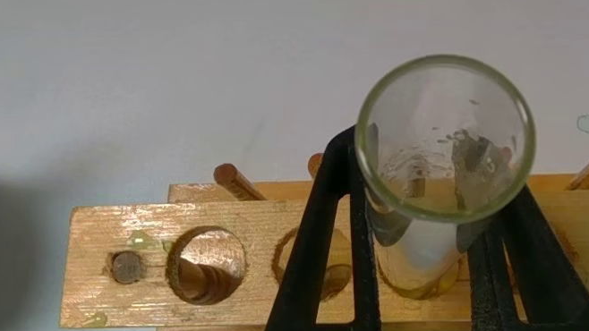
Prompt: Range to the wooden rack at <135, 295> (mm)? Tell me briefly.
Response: Maybe 169 millimetres.

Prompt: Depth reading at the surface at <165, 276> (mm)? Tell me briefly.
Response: About 169 millimetres.

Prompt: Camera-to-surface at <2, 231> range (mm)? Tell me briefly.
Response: It's roughly 284 millimetres from the lens.

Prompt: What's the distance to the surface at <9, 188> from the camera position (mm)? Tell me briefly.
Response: The surface at <9, 188> sits about 291 millimetres away.

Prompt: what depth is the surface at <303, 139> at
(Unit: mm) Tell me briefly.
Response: The camera is 269 millimetres from the surface at <303, 139>.

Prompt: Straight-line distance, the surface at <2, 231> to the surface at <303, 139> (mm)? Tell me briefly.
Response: They're about 146 millimetres apart.

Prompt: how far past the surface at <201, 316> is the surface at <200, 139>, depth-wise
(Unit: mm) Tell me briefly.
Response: Estimated 114 millimetres.

